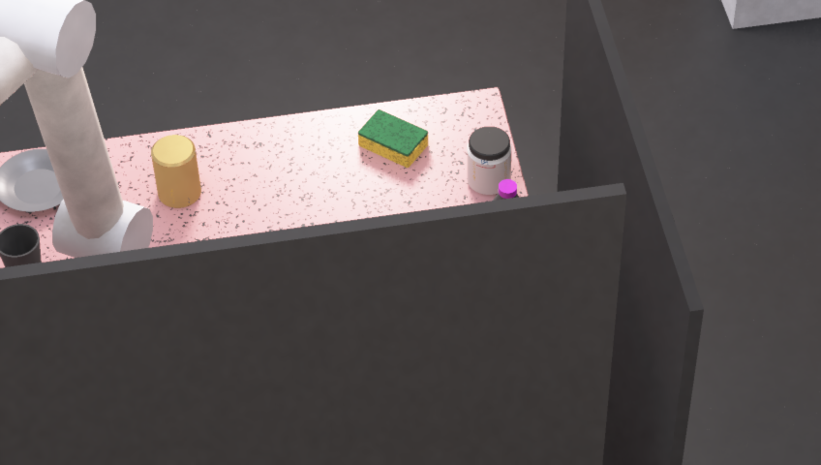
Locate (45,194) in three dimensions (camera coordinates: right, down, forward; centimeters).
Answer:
(-62.2, -6.5, 347.4)

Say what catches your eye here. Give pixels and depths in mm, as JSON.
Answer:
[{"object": "can", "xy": [176, 170], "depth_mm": 3378}, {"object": "plate", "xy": [29, 182], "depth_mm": 3492}]

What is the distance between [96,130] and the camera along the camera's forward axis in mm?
2966

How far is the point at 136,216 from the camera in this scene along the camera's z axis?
3146mm

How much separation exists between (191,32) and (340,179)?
1.391 meters

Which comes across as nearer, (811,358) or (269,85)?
(811,358)

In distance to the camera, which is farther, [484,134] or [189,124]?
[189,124]

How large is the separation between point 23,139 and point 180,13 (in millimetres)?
515

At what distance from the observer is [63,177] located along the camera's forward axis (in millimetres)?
3017

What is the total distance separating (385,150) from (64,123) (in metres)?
0.748

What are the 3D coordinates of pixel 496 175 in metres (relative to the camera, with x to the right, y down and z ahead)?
(0.143, -0.095, 3.417)

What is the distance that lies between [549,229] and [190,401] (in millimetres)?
569

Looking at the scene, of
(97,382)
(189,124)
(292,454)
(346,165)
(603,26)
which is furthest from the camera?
(189,124)

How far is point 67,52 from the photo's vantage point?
276.8 centimetres

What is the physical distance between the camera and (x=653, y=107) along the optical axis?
15.021 feet

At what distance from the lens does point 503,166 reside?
134.22 inches

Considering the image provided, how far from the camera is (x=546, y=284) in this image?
279.5 centimetres

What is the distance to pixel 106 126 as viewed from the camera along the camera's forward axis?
15.003 ft
